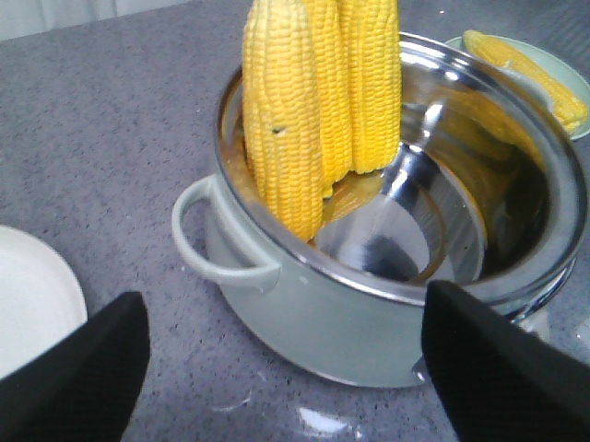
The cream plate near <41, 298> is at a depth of 32.3 cm.
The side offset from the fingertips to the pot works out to 16.1 cm to the right.
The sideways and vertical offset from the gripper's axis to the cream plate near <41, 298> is 16.5 cm to the left and 11.1 cm down.
